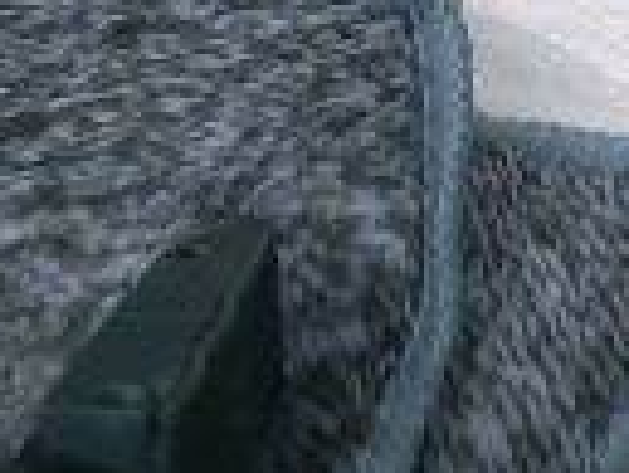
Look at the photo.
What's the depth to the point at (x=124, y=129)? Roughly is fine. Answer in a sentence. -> The camera's distance to the point at (x=124, y=129) comes out to 13cm.
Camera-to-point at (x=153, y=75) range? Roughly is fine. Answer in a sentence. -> Relative to the camera, the point at (x=153, y=75) sits at a depth of 13cm.
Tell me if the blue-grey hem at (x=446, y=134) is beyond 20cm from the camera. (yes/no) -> No
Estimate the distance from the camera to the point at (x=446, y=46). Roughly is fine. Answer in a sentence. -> The point at (x=446, y=46) appears at a camera distance of 11cm.
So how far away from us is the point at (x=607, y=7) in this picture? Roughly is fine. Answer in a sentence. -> The point at (x=607, y=7) sits 14cm from the camera.
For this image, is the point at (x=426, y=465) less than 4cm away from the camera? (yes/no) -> No
